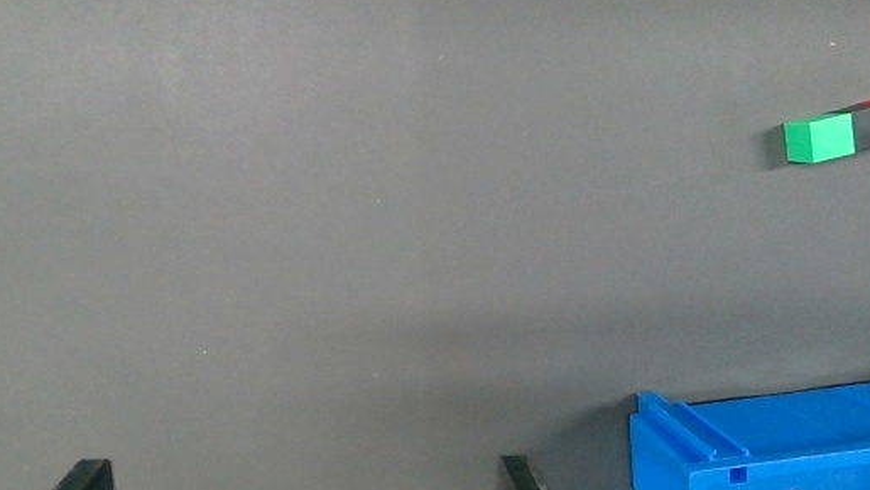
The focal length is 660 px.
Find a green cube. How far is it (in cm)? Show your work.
Pixel: (823, 137)
Opposite edges: (815, 118), (824, 159)
Size in pixels = sqrt((824 - 815)**2 + (159 - 118)**2) = 42 px
True size ~ 3.6 cm
Distance from the camera = focal length * true size / size in pixels = 660 * 3.6 / 42 = 56.6 cm
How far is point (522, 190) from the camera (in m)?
0.59
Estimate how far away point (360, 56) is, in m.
0.57
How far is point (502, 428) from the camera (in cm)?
61.8
